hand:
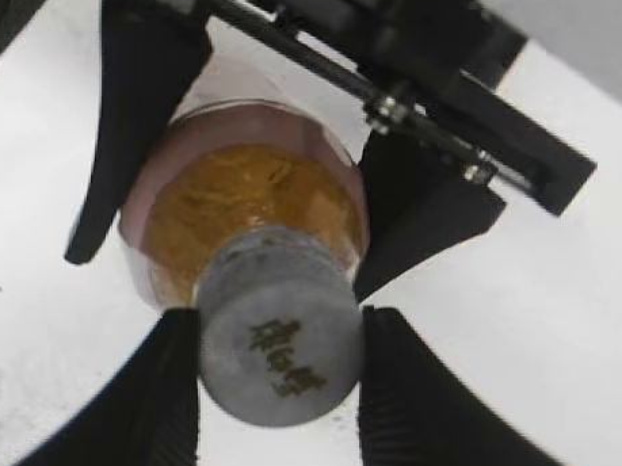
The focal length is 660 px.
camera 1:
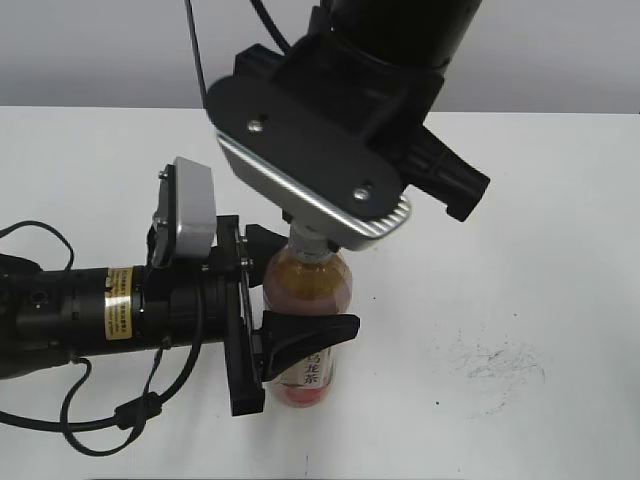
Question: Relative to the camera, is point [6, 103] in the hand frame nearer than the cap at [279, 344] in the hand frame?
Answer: no

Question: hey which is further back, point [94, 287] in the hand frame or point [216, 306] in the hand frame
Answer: Of point [94, 287] in the hand frame and point [216, 306] in the hand frame, the one farther from the camera is point [94, 287] in the hand frame.

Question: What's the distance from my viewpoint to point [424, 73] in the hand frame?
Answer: Measured from the camera, point [424, 73] in the hand frame is 13.7 cm away.

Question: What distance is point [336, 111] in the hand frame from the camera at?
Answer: Relative to the camera, point [336, 111] in the hand frame sits at a depth of 33.1 cm.

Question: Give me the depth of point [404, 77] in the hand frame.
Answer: The scene depth at point [404, 77] in the hand frame is 14.1 cm.

